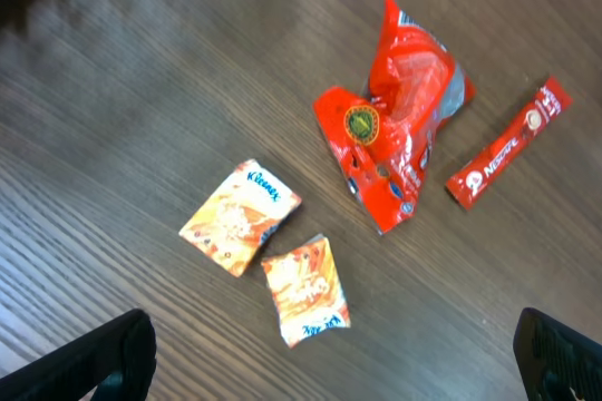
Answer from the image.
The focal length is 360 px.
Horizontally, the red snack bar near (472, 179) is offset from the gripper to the right.
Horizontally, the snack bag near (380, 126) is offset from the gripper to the right.
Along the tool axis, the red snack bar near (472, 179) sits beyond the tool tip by twenty-two centimetres.
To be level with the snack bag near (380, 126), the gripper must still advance seventeen centimetres.
